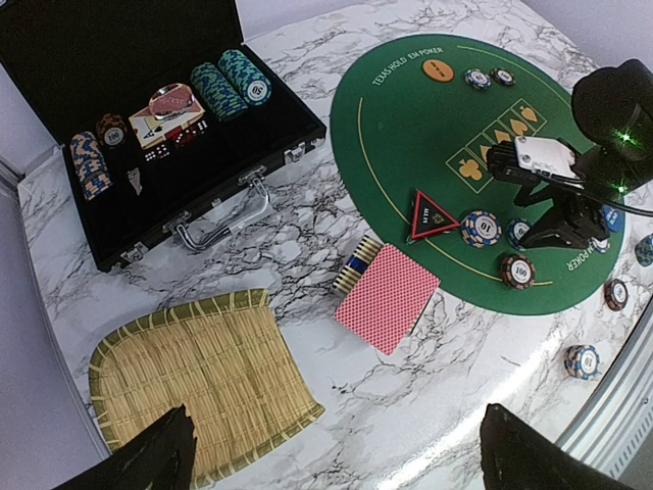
Query: Check whether the width of the red-backed card deck at (x=382, y=310) is under 5 cm. (Y/N)
Result: N
Query: The red-backed card deck at (x=382, y=310) or the dark red-edged triangle at (x=432, y=219): which one is farther away from the camera? Answer in a sentence.
Result: Between the red-backed card deck at (x=382, y=310) and the dark red-edged triangle at (x=432, y=219), the object deeper in the scene is the dark red-edged triangle.
